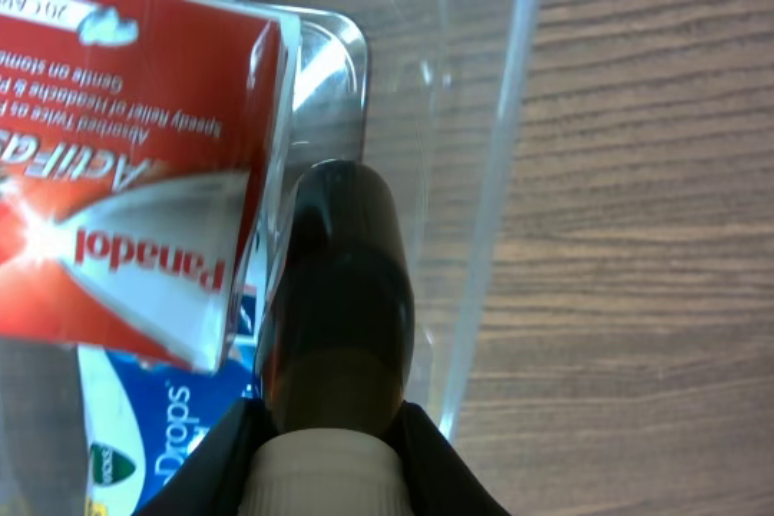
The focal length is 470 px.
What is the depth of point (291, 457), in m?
0.070
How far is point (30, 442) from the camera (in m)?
0.216
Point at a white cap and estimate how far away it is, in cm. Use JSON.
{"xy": [324, 470], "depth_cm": 6.7}
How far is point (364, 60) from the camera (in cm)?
17.6
